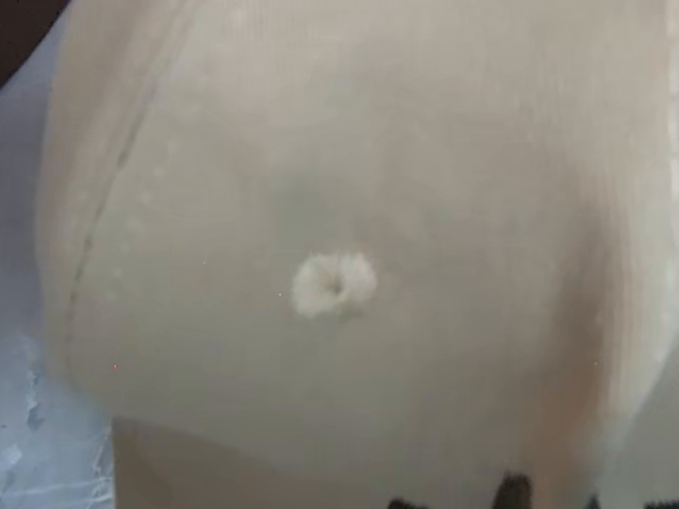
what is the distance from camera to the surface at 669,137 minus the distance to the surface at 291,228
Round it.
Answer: roughly -0.02 m
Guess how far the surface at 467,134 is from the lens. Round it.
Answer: roughly 0.08 m
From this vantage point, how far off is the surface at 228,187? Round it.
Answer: roughly 0.09 m
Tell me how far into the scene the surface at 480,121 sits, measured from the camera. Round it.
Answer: roughly 0.08 m
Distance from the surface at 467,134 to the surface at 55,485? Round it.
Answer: roughly 0.26 m
